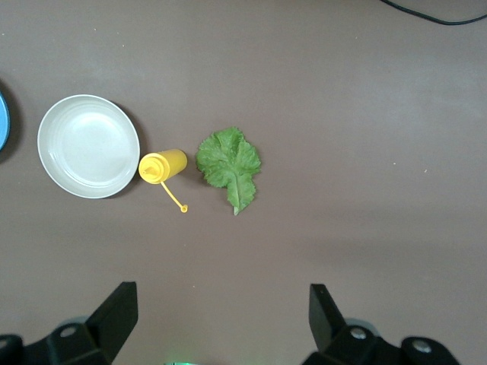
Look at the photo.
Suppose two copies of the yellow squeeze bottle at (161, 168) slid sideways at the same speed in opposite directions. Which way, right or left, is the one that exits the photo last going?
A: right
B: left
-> A
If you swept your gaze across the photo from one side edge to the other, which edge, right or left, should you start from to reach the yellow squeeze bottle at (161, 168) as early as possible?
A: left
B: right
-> A
